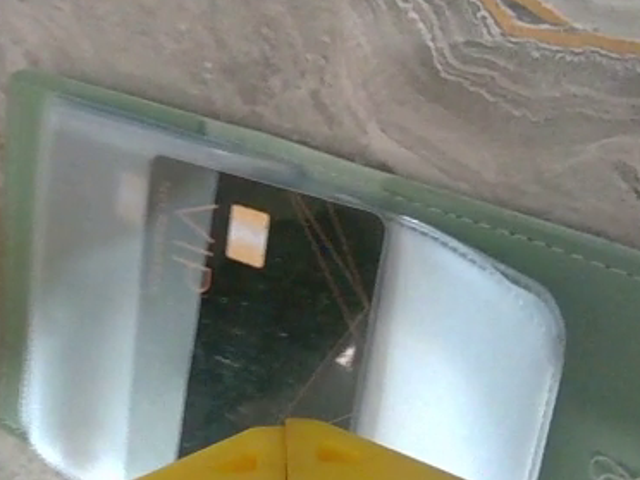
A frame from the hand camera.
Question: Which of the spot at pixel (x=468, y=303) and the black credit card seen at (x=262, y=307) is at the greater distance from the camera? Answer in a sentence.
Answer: Looking at the spot at pixel (x=468, y=303) and the black credit card seen at (x=262, y=307), the one further back is the black credit card seen at (x=262, y=307).

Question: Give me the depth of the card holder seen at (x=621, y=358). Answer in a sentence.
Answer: The card holder seen at (x=621, y=358) lies at roughly 11.2cm from the camera.

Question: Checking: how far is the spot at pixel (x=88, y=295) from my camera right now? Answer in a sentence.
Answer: Measured from the camera, the spot at pixel (x=88, y=295) is 17.0cm away.

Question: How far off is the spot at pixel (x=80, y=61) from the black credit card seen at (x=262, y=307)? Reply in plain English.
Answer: Straight-line distance, the black credit card seen at (x=262, y=307) to the spot at pixel (x=80, y=61): 7.7cm.

